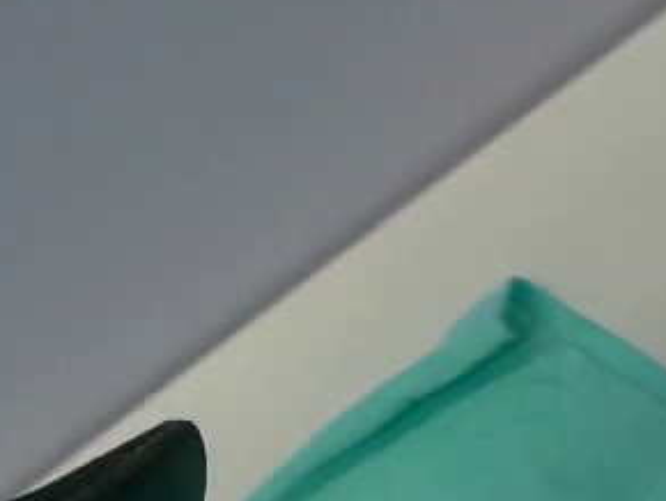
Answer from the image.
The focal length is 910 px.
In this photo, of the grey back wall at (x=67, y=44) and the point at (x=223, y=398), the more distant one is the point at (x=223, y=398).
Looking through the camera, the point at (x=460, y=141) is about 18 inches away.
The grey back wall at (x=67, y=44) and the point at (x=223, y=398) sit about 7 inches from each other.
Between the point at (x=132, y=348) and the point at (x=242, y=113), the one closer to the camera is the point at (x=242, y=113).
